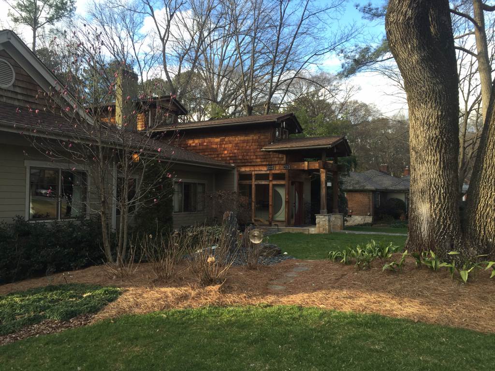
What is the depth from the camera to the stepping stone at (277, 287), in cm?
564.1
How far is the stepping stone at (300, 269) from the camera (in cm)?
696.3
